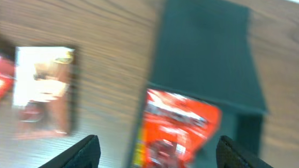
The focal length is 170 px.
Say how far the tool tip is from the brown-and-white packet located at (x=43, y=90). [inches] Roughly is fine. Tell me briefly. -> Distance is 10 inches.
